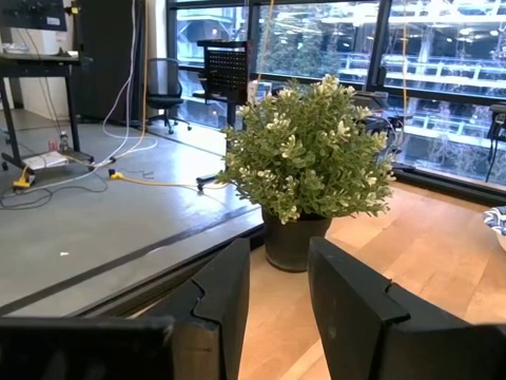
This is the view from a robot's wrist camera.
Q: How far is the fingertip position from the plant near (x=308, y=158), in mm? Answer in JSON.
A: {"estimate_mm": 217}
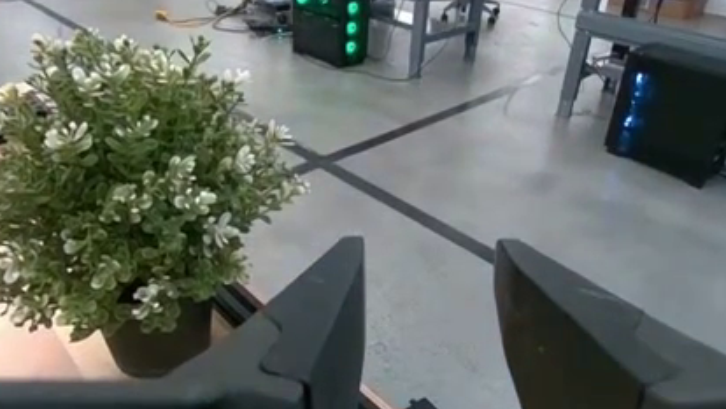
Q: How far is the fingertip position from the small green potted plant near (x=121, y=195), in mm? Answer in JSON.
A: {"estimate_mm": 200}
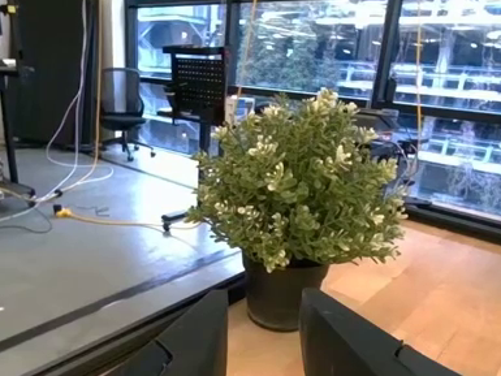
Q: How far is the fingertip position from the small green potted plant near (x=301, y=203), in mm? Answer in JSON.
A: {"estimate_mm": 228}
